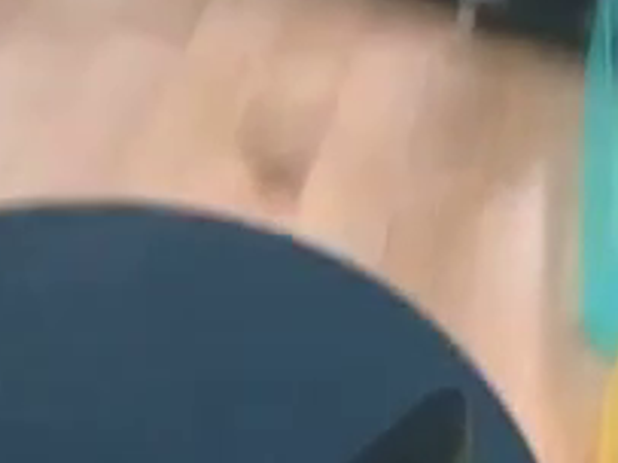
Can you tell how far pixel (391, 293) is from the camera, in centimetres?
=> I'd say 48.5 cm.
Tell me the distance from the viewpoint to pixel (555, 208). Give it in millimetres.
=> Roughly 545 mm from the viewpoint.
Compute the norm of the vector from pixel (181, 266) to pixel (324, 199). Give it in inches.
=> Looks like 3.5 in.
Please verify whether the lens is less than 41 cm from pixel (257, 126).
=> No.
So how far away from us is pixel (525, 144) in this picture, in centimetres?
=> I'd say 58.1 cm.
